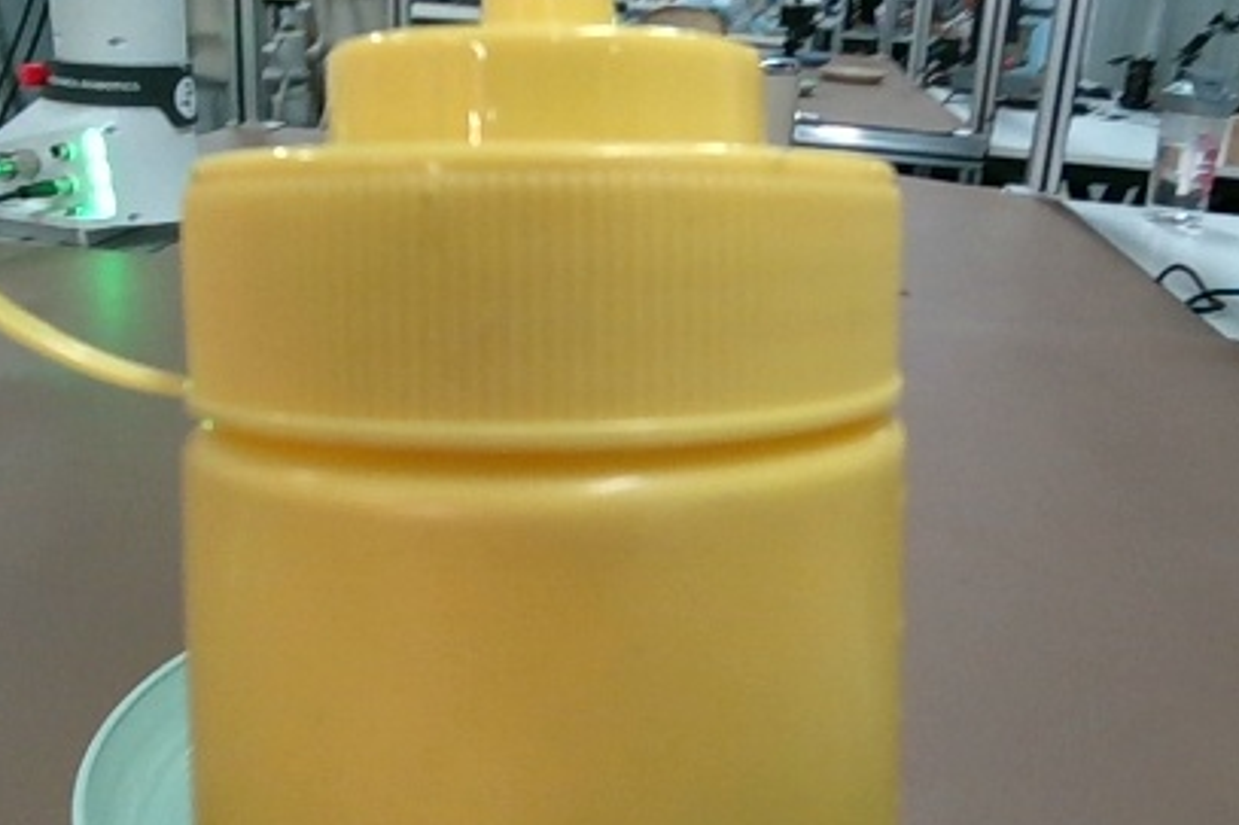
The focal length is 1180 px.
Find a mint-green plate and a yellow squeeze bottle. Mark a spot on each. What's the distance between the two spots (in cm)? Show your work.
Mint-green plate: at (129, 780), depth ≈ 35.0 cm
Yellow squeeze bottle: at (546, 555), depth ≈ 7.7 cm
Gap across the image ≈ 19.1 cm
Depth gap = 35.0 - 7.7 = 27.3 cm
Distance = √(gap across the image² + depth gap²) = √(19.1² + 27.3²) = 33.3 cm
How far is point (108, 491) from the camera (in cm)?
57.2
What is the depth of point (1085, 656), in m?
0.496
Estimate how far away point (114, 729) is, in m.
0.360
